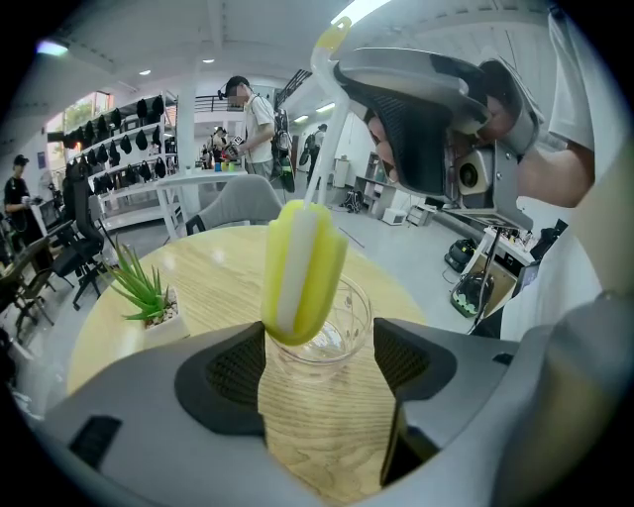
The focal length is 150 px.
<question>Could you estimate how much farther the surface at (425, 247) is from the camera than the surface at (411, 272), in feet?</question>
<answer>2.0 ft.</answer>
<question>Taking 1 ft as the threshold, is the surface at (235, 320) beyond it from the camera?</question>
<answer>No.</answer>
<question>Estimate how far from the lens the surface at (205, 199) is. Give it in feet.</question>
<answer>8.2 ft.</answer>
